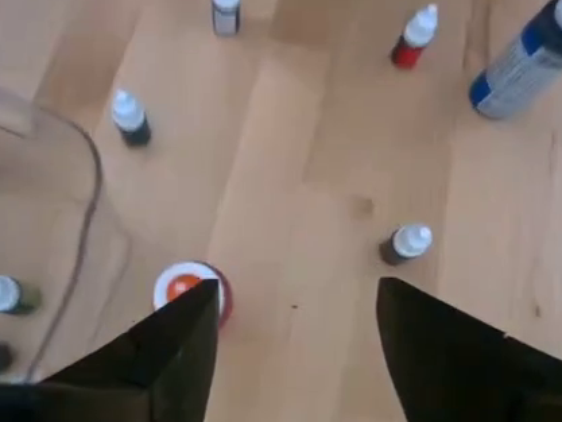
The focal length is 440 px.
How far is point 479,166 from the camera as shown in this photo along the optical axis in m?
0.323

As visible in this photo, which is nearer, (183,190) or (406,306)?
(406,306)

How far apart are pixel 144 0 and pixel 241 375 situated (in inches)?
11.02

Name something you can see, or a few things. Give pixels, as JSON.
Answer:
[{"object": "orange-capped bottle", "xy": [175, 283]}]

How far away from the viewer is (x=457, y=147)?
0.326 meters

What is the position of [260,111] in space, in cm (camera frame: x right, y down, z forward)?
(-1.5, -7.1, 31.5)

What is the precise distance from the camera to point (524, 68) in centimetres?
28.0

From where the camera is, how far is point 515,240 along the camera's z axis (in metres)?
0.309

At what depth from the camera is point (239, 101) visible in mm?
314

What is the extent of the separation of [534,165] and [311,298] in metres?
0.195

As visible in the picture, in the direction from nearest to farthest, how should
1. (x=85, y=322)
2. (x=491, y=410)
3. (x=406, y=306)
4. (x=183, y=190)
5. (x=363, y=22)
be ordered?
1. (x=491, y=410)
2. (x=406, y=306)
3. (x=85, y=322)
4. (x=183, y=190)
5. (x=363, y=22)

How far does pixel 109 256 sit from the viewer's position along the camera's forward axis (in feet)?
0.863

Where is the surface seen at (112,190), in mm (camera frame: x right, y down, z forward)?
(-110, -13, 277)

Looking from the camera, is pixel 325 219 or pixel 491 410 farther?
pixel 325 219

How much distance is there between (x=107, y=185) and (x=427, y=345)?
244mm

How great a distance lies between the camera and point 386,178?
31.1cm

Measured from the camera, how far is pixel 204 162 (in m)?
0.294

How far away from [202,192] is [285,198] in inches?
2.15
